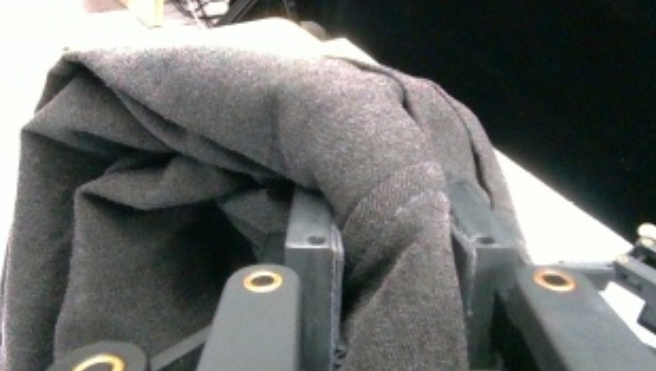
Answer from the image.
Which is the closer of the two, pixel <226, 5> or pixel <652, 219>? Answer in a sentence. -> Looking at pixel <226, 5> and pixel <652, 219>, the camera sits closer to pixel <652, 219>.
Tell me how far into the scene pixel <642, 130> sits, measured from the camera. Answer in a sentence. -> From the lens, pixel <642, 130> is about 104.8 centimeters away.
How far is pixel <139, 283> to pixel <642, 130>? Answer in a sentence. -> The actual distance between pixel <139, 283> and pixel <642, 130> is close to 121.3 centimeters.
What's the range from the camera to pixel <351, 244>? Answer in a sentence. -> The camera sees pixel <351, 244> at a depth of 8.3 centimeters.
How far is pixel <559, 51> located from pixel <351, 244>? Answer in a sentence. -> The estimated distance from pixel <351, 244> to pixel <559, 51> is 121.1 centimeters.
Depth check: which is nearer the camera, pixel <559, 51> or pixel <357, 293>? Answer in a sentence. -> Looking at pixel <559, 51> and pixel <357, 293>, the camera sits closer to pixel <357, 293>.
